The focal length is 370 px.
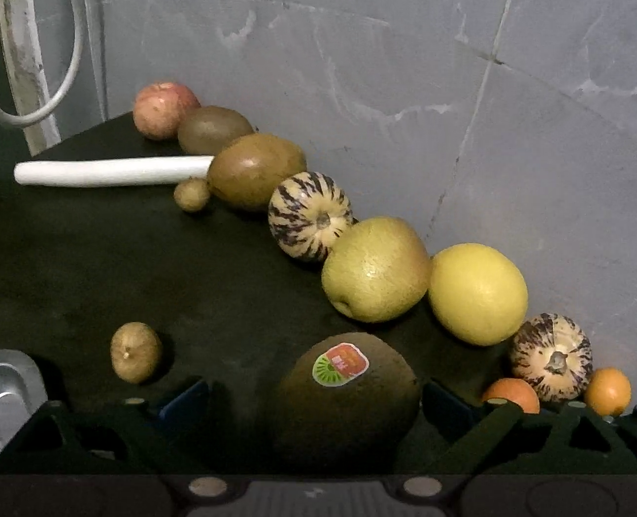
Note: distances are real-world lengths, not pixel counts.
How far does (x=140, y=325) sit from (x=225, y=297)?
0.193 feet

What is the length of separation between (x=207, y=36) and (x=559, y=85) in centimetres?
28.3

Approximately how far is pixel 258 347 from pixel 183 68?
30.4 cm

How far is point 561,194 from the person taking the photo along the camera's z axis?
15.9 centimetres

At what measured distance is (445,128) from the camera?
190 millimetres

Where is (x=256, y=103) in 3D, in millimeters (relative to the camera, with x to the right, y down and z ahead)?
(-51, -130, 284)

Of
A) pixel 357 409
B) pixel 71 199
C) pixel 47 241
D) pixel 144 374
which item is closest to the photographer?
pixel 357 409

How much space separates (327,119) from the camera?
9.65 inches

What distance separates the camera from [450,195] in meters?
0.210

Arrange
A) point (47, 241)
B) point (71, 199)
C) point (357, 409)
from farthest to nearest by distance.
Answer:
point (71, 199), point (47, 241), point (357, 409)

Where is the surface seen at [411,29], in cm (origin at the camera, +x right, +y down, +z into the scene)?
(5.1, -12.8, 16.9)

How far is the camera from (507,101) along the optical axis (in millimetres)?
156

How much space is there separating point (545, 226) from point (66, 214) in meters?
0.334

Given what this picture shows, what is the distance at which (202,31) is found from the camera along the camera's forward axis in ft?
0.909

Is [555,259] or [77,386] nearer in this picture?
[77,386]

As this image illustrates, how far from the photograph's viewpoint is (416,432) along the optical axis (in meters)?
0.163

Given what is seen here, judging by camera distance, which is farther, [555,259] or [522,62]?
[555,259]

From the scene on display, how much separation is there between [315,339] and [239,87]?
224mm

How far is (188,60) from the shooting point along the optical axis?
1.026 ft

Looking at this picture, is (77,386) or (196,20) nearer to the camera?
(77,386)

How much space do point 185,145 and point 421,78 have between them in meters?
0.189

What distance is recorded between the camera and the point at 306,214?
0.652 feet

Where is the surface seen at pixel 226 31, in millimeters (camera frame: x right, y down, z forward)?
(-76, -194, 259)
